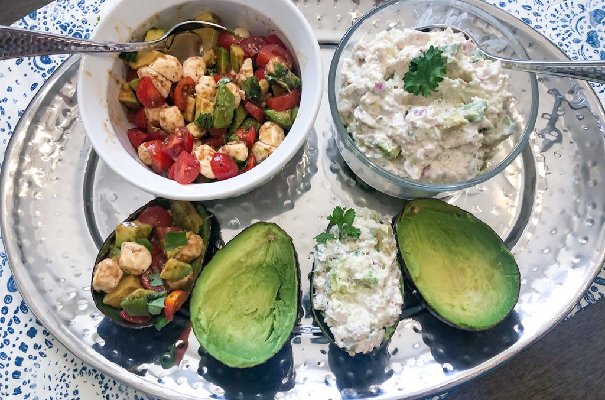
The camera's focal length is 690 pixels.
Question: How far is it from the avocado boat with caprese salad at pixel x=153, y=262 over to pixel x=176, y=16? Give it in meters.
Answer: 0.181 meters

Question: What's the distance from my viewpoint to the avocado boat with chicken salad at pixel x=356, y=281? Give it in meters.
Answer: 0.454 meters

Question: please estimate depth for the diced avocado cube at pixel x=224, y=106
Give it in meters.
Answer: 0.473 meters

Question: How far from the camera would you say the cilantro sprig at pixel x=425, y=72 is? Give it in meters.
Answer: 0.444 meters

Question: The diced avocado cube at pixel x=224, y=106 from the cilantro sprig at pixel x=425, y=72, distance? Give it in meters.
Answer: 0.138 meters

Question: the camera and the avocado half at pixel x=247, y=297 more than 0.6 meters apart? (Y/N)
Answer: N

